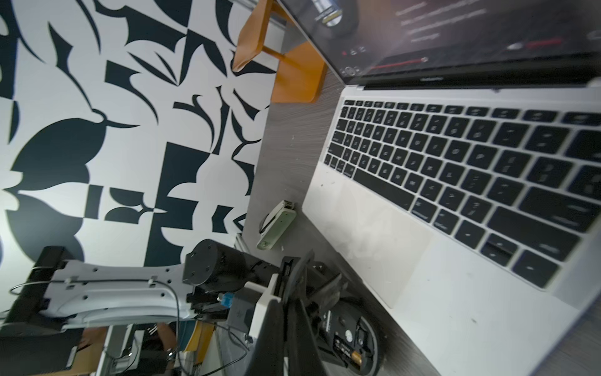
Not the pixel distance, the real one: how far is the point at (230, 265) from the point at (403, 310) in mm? 211 mm
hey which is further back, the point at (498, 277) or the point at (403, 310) the point at (403, 310)
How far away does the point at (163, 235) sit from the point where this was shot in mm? 714 mm
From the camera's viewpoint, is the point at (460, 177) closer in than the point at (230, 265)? yes
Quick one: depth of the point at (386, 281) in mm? 224 mm
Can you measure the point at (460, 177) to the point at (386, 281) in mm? 119 mm
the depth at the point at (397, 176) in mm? 236 mm
